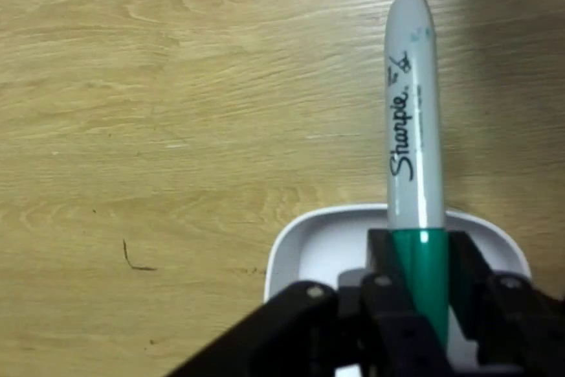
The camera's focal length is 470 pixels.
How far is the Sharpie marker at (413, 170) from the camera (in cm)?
16.5
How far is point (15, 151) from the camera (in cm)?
42.1
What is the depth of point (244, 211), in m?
0.384
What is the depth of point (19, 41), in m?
0.400
